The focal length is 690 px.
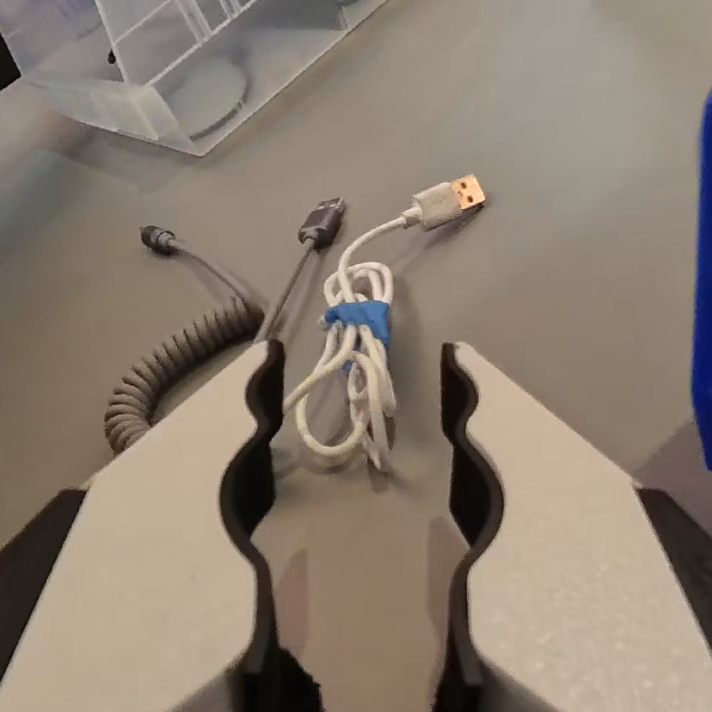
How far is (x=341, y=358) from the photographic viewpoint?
220 millimetres

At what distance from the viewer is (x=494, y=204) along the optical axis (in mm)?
281

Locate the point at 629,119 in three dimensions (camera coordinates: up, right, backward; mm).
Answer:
(93, 109, -283)

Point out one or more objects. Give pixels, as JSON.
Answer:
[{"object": "white bundled USB cable", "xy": [352, 361]}]

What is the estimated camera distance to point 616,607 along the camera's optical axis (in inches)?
2.89

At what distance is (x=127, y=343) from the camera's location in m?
0.327

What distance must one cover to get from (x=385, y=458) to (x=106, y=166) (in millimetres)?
377

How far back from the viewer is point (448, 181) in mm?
307

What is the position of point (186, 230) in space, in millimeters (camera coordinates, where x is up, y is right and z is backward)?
(65, -90, -380)

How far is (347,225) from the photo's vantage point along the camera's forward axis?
316 millimetres

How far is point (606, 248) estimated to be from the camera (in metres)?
0.238

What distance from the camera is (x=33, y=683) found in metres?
0.067
